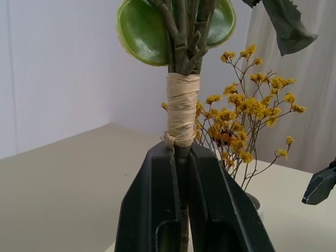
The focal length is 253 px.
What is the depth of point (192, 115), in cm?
8.8
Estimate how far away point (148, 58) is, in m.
0.09
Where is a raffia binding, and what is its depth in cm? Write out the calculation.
Position in the image: (182, 108)
Edge pixels: (180, 146), (183, 75)
Apparent size = √((183 - 180)² + (146 - 75)²) = 71 px
Actual size ≈ 2.4 cm
Depth = focal length × actual size / apparent size = 253 × 2.4 / 71 = 8.6 cm
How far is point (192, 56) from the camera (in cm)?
8.6
